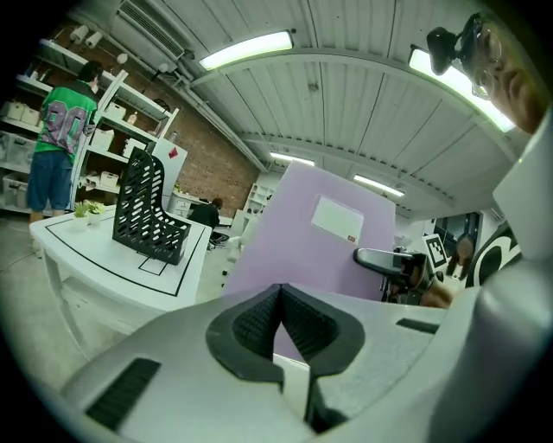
### What is the depth value of the folder at (320, 243) (metres)? Leave out the unit.
0.20

### In the actual world, the folder at (320, 243) is how far from the spot at pixel (266, 117) (metres)? Leave out the unit.
3.30

### Which one is closer up, the spot at pixel (373, 224) or the spot at pixel (196, 120)?
spot at pixel (373, 224)

### For this photo, is the spot at pixel (266, 117) or the spot at pixel (335, 121) closer to the camera?
spot at pixel (335, 121)

### Is the spot at pixel (339, 111) further back in the scene than the spot at pixel (371, 180)? (yes/no)
no

